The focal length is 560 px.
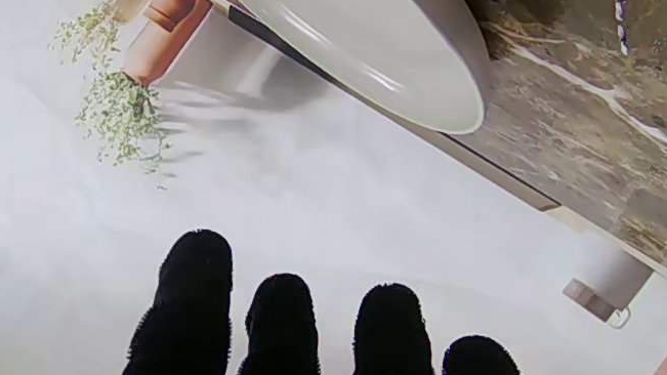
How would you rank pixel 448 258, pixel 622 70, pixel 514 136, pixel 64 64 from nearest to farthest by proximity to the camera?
pixel 622 70, pixel 514 136, pixel 448 258, pixel 64 64

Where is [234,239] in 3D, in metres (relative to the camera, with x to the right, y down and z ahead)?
(-0.130, 0.067, 0.716)

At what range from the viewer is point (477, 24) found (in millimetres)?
292

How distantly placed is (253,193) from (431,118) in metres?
0.368

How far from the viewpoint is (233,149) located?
29.58 inches

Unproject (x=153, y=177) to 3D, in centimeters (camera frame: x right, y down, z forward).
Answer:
(-25.6, -1.4, 76.5)

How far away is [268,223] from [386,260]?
0.506 feet

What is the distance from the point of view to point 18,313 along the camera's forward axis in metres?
0.745

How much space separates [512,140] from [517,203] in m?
0.209

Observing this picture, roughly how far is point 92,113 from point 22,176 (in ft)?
0.500

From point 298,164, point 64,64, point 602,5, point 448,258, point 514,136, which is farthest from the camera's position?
point 64,64

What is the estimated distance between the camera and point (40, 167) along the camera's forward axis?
80.9 centimetres

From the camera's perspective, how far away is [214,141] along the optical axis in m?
0.760

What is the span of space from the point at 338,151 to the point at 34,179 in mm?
475

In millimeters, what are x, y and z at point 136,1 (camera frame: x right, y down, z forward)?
(-311, -294, 851)

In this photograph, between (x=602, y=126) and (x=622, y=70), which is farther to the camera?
(x=602, y=126)

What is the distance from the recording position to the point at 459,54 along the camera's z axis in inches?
10.77

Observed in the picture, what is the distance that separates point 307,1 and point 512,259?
1.235 ft

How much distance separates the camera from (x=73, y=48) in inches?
33.80

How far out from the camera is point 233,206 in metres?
0.728

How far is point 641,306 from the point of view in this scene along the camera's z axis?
605 millimetres

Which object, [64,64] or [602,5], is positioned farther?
[64,64]
